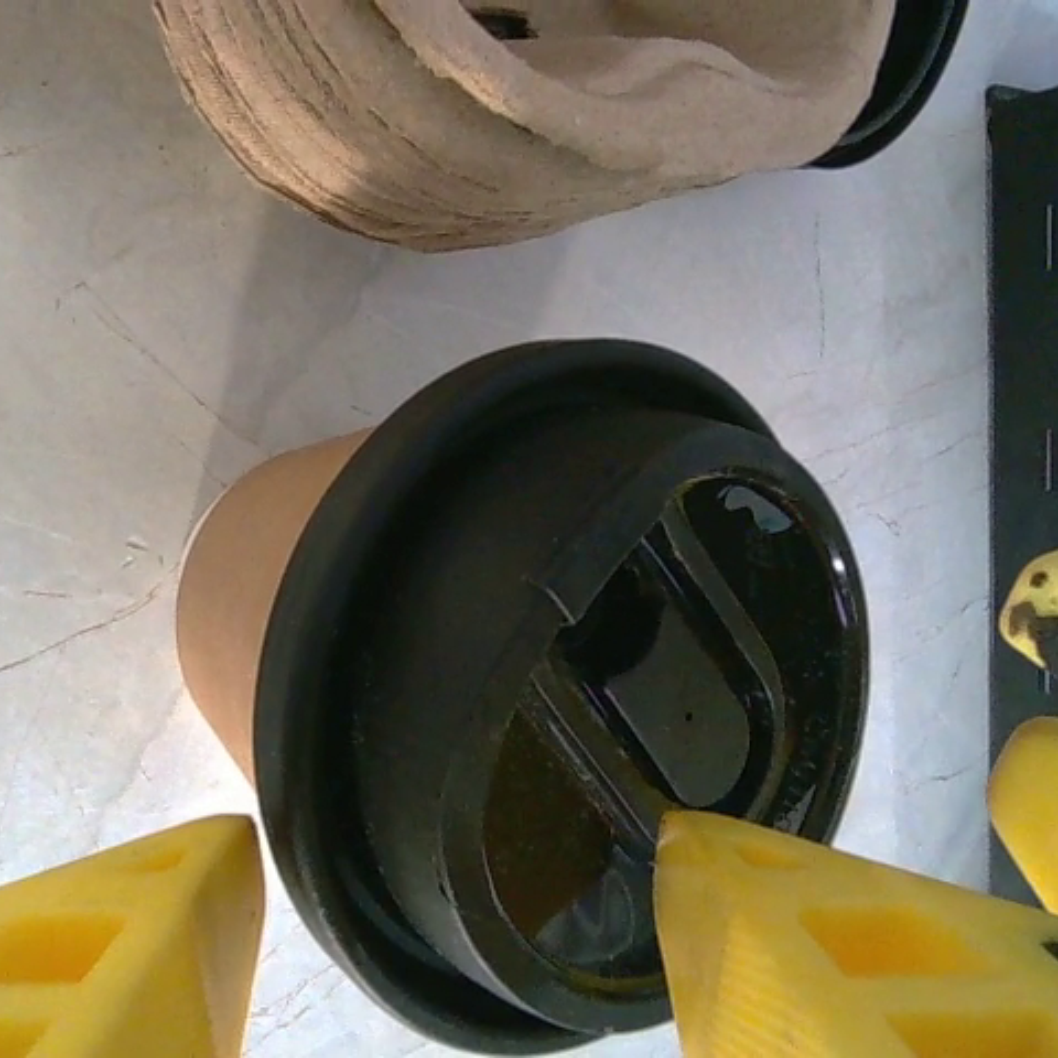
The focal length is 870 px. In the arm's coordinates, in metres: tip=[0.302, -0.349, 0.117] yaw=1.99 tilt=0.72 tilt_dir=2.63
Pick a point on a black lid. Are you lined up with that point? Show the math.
Black lid: pixel (567, 616)
Spot straight below the gripper: (457, 859)
Error right in the picture ≈ 0.005 m
Error up in the picture ≈ 0.028 m
Picture right, in the arm's axes = (cos(yaw), sin(yaw)) = (cos(1.99), sin(1.99)) = (-0.407, 0.913)
Picture up, in the arm's axes = (-sin(yaw), cos(yaw)) = (-0.913, -0.407)
Move = error right * picture right + error up * picture up = 0.005 * (-0.407, 0.913) + 0.028 * (-0.913, -0.407) = (-0.028, -0.007) m
Target = tip + move = (0.302, -0.349) + (-0.028, -0.007) = (0.274, -0.356) m
Length of the move = sqrt((-0.028)^2 + (-0.007)^2) = 0.029 m
Lined up (within 0.02 m)? 0.029 >= 0.02, so no
